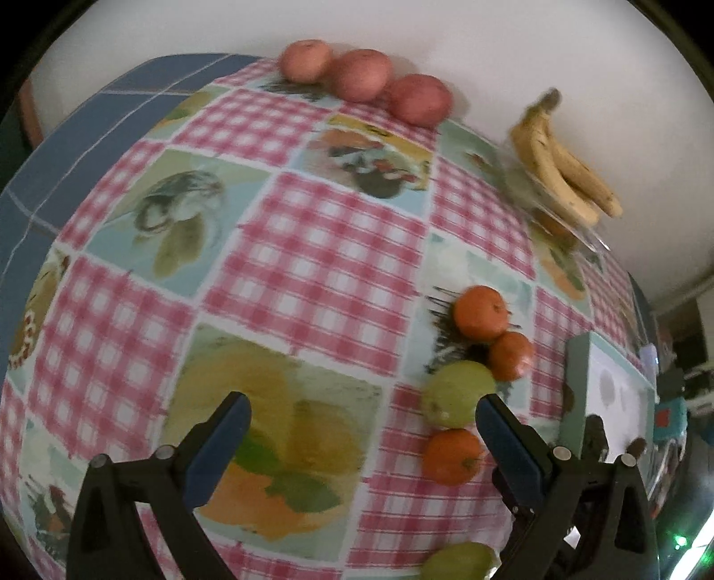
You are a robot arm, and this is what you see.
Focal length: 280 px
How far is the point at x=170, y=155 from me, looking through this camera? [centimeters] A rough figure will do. 16 cm
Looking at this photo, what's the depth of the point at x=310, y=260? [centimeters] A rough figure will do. 17 cm
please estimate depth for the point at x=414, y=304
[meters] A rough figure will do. 0.18 m
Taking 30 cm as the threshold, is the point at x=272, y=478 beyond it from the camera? no
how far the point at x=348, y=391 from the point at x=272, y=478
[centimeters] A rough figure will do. 6 cm
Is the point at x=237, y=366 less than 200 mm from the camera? yes
